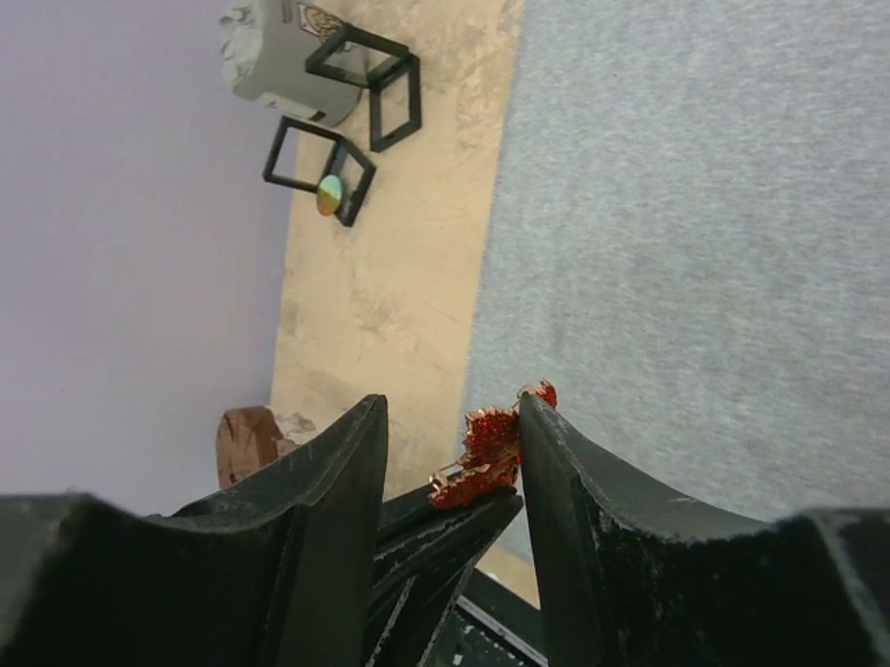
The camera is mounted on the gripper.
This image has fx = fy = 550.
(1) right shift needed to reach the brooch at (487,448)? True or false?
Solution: True.
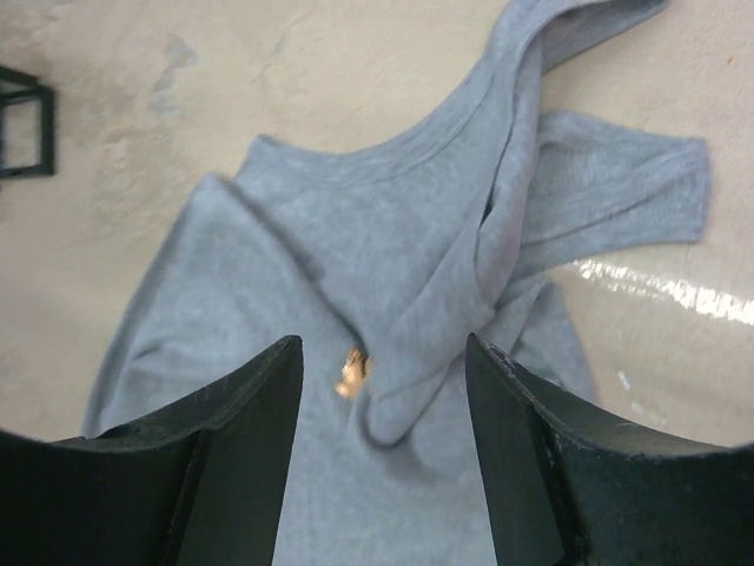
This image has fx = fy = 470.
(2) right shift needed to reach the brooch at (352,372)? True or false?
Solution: False.
